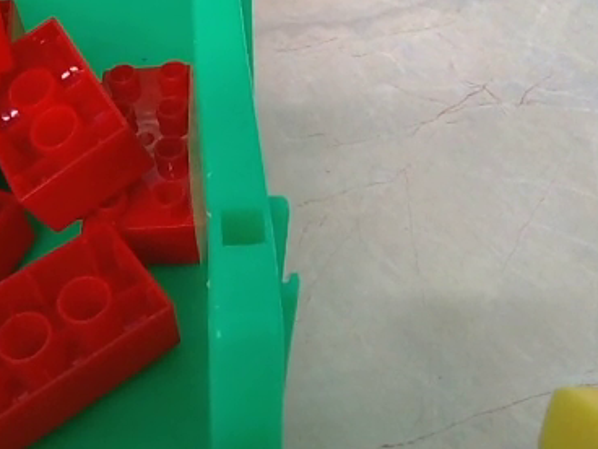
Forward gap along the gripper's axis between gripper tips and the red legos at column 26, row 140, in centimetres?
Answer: 8.1 centimetres
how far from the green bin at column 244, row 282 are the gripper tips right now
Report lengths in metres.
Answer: 0.021 metres
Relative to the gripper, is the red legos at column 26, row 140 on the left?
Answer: Yes
